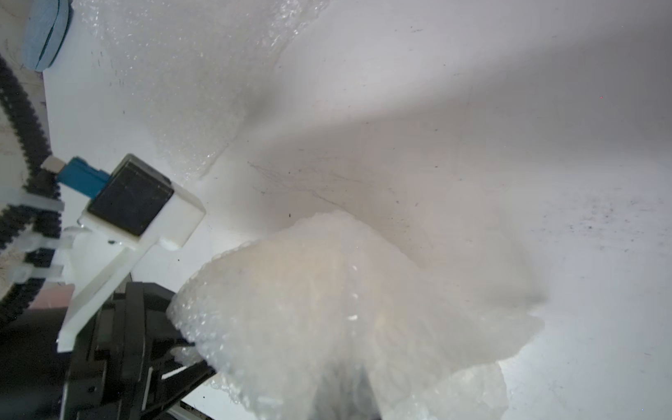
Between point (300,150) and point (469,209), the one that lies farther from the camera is point (300,150).
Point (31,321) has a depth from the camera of 14.3 cm.
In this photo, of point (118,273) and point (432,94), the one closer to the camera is point (118,273).
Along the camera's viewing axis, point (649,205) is 15.8 cm out.
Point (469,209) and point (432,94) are 8.5 cm apart.
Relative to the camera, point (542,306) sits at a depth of 18.4 cm.
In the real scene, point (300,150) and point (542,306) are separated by 22.6 cm, point to point.
